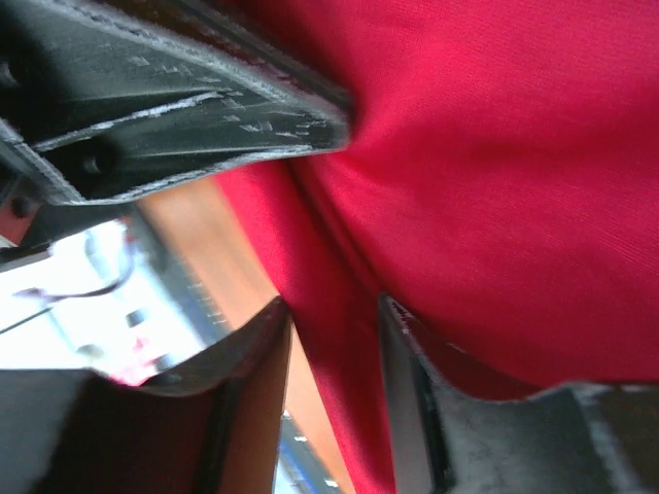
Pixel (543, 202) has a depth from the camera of 3.5 inches.
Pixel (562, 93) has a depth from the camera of 3.0 inches.
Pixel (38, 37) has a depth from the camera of 3.5 inches.
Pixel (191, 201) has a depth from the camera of 10.7 inches.
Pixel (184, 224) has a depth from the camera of 12.1 inches.
